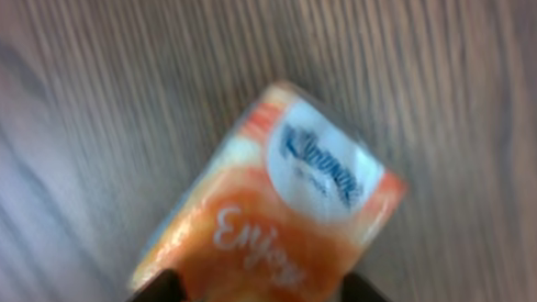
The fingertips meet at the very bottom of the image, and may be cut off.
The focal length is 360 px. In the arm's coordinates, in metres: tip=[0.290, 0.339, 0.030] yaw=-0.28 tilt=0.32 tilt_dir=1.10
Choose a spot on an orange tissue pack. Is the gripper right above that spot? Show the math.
Orange tissue pack: at (273, 221)
Going straight down, the gripper lands at: (269, 285)
Offset right in the picture ≈ 0.001 m
Offset up in the picture ≈ 0.018 m
Picture right, in the arm's axes = (cos(yaw), sin(yaw)) = (cos(-0.28), sin(-0.28)) = (0.961, -0.276)
Picture up, in the arm's axes = (-sin(yaw), cos(yaw)) = (0.276, 0.961)
Move = offset right × picture right + offset up × picture up = 0.001 × (0.961, -0.276) + 0.018 × (0.276, 0.961) = (0.006, 0.017) m
Goal = tip + move = (0.290, 0.339) + (0.006, 0.017) = (0.296, 0.356) m
Distance to move = √(0.006² + 0.017²) = 0.018 m
Lined up (within 0.02 m)? 0.018 < 0.02, so yes
